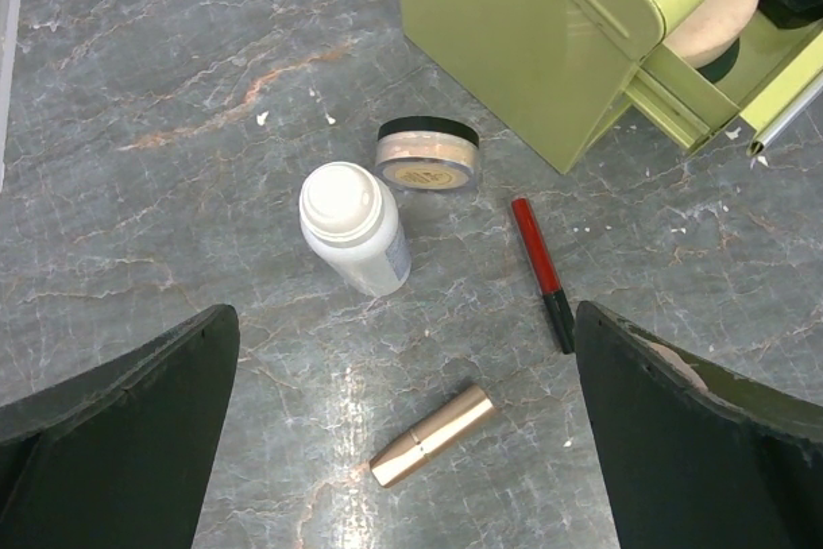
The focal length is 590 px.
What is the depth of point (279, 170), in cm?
39.2
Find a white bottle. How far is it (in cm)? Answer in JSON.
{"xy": [354, 227], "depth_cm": 23.3}
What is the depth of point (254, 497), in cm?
35.0
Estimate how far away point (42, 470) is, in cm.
6.8
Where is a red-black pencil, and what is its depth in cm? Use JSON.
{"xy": [541, 273], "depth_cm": 35.8}
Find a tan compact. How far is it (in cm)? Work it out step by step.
Location: (427, 153)
Edge pixels: (376, 150), (478, 156)
Size in the image = √((478 - 376)² + (156 - 150)²) = 102 px
Actual size ≈ 5.9 cm
Depth = focal length × actual size / size in the image = 590 × 5.9 / 102 = 34.1 cm
